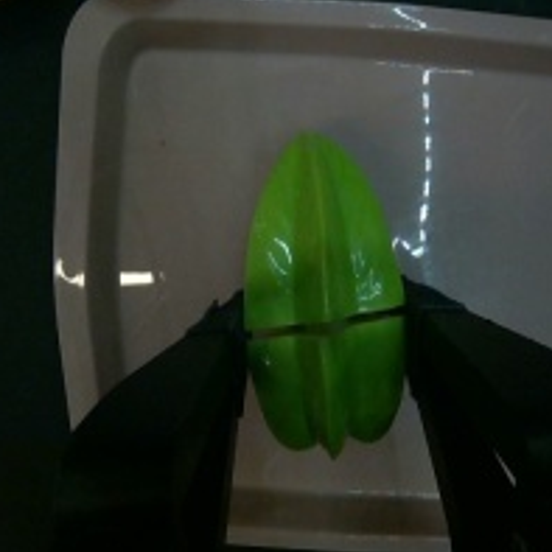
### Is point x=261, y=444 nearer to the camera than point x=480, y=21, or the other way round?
Going with point x=480, y=21.

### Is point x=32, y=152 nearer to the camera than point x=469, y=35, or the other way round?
Going with point x=469, y=35.

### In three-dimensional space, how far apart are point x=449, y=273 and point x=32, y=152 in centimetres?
approx 15.9 centimetres

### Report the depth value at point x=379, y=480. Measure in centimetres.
I'd estimate 17.7 centimetres.

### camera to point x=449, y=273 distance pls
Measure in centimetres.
About 16.2 centimetres from the camera.

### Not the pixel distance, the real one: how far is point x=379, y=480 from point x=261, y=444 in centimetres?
Around 4.9 centimetres, point to point.

